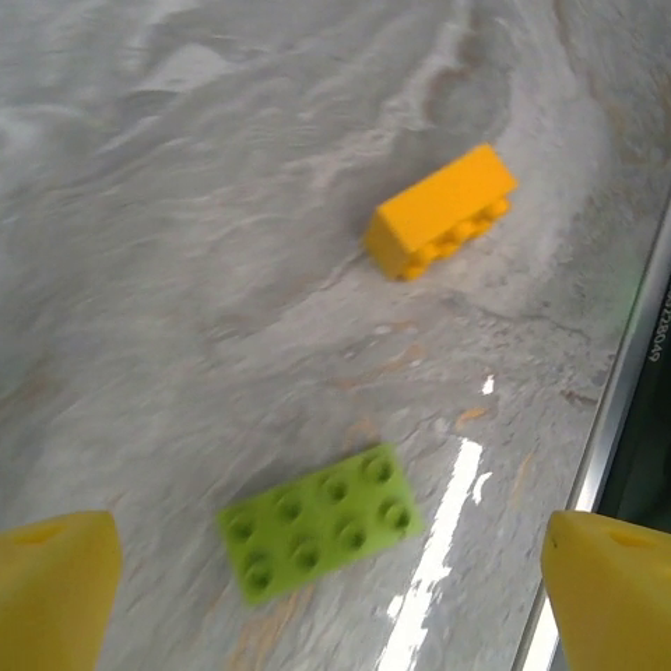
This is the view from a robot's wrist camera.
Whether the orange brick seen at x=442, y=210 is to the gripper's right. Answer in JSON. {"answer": true}
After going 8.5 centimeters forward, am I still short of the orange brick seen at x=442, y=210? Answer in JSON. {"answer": true}
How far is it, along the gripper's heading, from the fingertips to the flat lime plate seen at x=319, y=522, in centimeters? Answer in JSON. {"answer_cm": 6.6}
